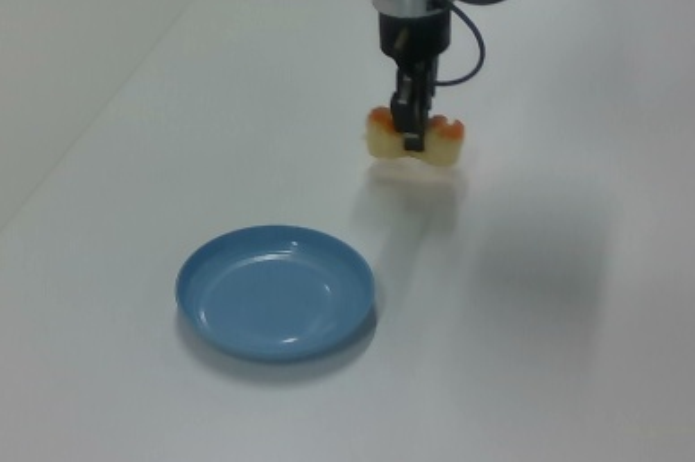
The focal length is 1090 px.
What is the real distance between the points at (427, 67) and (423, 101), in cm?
3.8
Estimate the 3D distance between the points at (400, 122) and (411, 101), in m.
0.04
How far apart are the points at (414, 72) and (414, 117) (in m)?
0.05
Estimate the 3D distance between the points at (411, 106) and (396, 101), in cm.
1.6
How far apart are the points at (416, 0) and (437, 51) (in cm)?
7.0
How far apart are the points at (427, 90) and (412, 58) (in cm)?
5.1
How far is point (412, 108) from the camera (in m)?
1.14
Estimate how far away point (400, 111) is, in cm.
115.8
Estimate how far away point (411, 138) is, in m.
1.22
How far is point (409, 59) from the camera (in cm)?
114.2
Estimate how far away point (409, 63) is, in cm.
114.4
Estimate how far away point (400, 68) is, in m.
1.15
